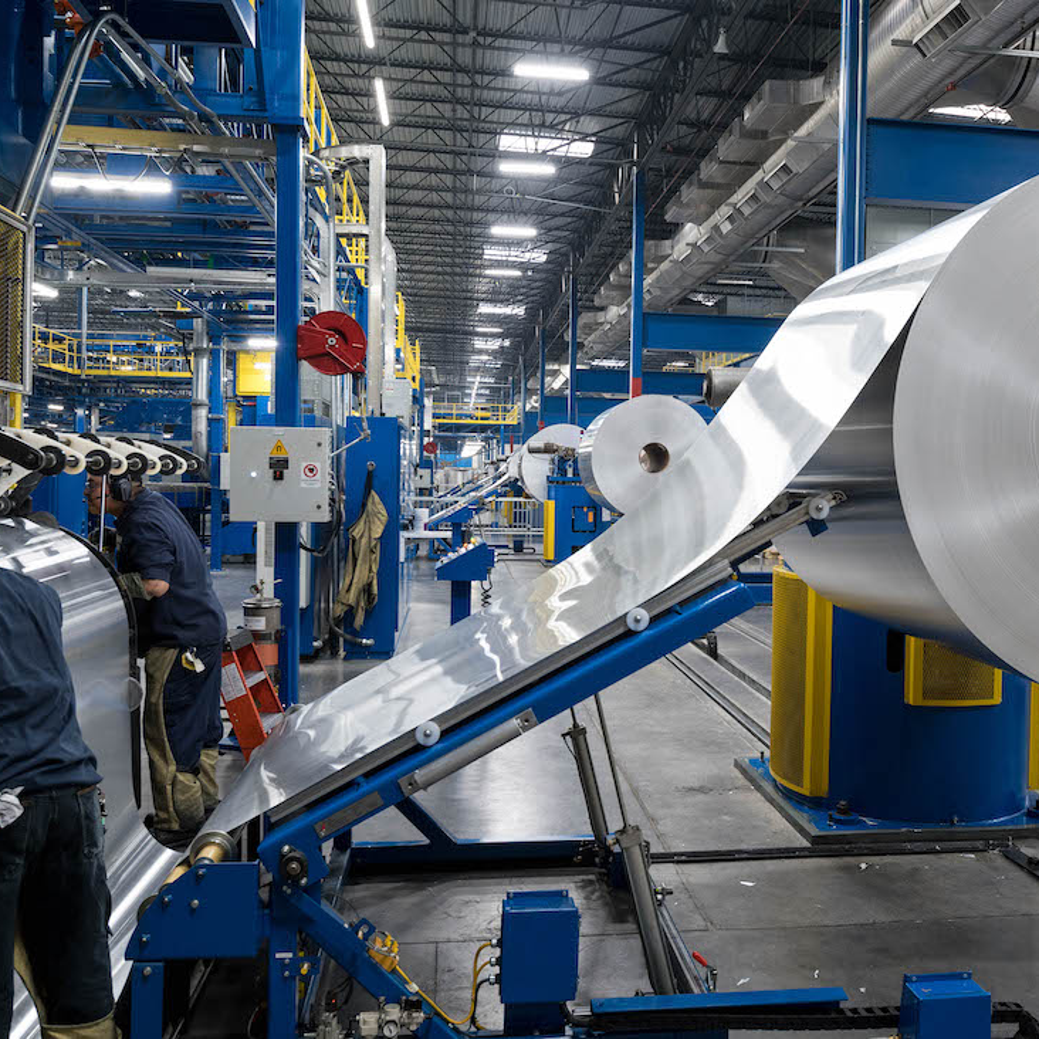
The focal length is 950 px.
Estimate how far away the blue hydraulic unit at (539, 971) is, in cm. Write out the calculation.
Opposite edges: (540, 890), (536, 1034)
Actual size ~ 36.3 cm
Apparent size = sqrt((540 - 536)**2 + (1034 - 890)**2) = 144 px
Depth = focal length * actual size / apparent size = 950 * 36.3 / 144 = 239.5 cm
